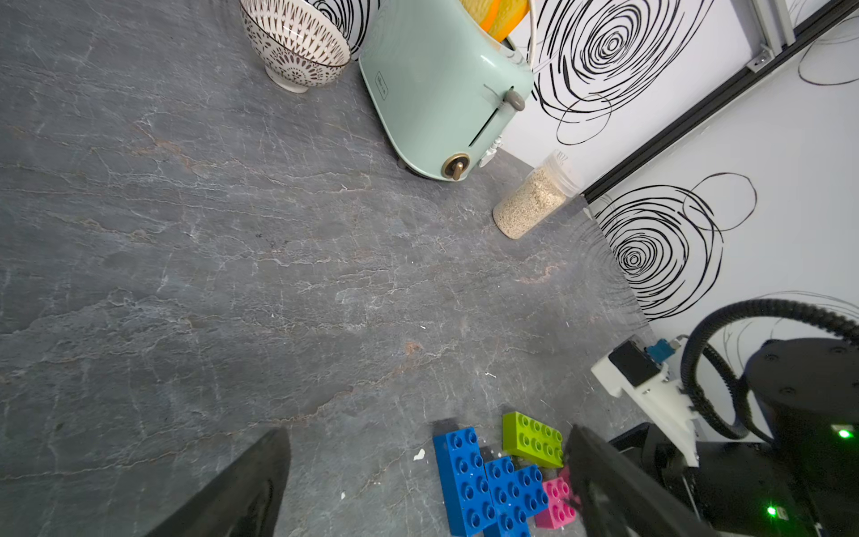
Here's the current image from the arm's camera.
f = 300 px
(1) For the pink brick at x=559, y=515 to be deleted by the crop, which half of the frame should be trimmed off, right or left?
Solution: Right.
(2) Which side of the frame, right or left, holds the pink brick at x=559, y=515?
Solution: Right.
(3) If the next step is grabbing the lime brick at x=532, y=441, which way, left or right in the camera image, should the gripper head?
Solution: Right.
(4) Would an arrow drawn from the gripper pointing away from the lime brick at x=532, y=441 aim to the left or right?
Solution: Left.
(5) Relative to the jar at x=550, y=187, is a leftward gripper move in the camera view a move away from or toward it?
Solution: Away from.
